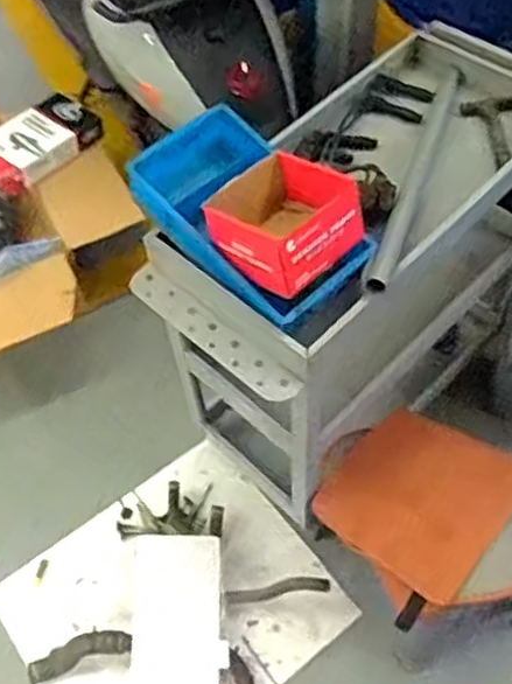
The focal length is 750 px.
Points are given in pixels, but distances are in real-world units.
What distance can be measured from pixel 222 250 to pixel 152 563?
2.569 ft

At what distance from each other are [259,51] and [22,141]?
25.74 inches

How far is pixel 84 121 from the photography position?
203.2 centimetres

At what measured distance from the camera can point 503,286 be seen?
1788 mm

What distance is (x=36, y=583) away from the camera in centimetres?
162.5

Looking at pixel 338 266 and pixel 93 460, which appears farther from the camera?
pixel 93 460

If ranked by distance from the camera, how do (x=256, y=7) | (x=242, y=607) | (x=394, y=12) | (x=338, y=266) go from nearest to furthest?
(x=338, y=266), (x=242, y=607), (x=256, y=7), (x=394, y=12)

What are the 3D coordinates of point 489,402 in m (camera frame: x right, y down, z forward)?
(0.561, 0.145, 1.811)

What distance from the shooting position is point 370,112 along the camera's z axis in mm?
1378

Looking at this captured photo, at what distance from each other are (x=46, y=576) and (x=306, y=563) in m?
0.57

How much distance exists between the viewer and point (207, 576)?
60.19 inches

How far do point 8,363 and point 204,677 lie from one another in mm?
859

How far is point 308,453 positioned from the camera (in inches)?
54.14

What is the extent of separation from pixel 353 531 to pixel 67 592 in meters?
0.65

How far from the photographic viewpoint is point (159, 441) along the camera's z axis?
75.35 inches

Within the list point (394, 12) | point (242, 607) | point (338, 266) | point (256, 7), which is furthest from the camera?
point (394, 12)

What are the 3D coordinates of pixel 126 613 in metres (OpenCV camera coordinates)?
(-0.263, 0.551, 1.518)

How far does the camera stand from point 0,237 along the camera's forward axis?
2164mm

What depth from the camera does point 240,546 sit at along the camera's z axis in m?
1.68

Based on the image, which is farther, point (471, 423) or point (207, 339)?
point (471, 423)

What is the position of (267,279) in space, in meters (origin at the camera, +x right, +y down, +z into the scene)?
(0.016, -0.086, 1.043)

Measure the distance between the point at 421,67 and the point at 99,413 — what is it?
1.10m

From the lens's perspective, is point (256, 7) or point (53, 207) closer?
point (256, 7)
